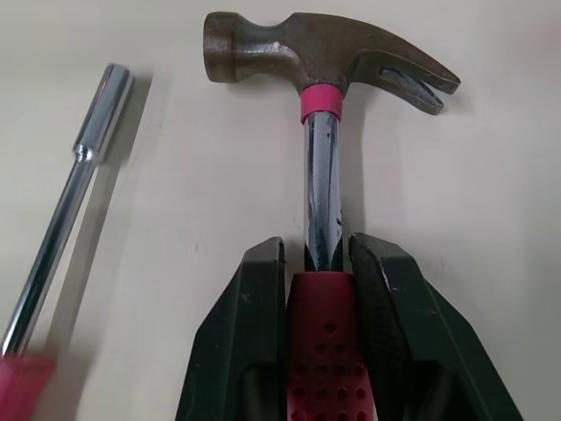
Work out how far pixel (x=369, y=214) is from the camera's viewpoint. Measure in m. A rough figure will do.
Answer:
Approximately 0.11 m.
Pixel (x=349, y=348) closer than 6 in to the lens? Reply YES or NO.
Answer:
YES.
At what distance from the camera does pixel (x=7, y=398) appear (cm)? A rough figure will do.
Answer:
Approximately 8 cm.
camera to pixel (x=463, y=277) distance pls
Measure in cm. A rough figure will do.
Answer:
10 cm, roughly.
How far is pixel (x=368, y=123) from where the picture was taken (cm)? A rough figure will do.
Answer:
Around 12 cm.
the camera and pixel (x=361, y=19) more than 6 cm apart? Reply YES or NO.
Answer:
YES.
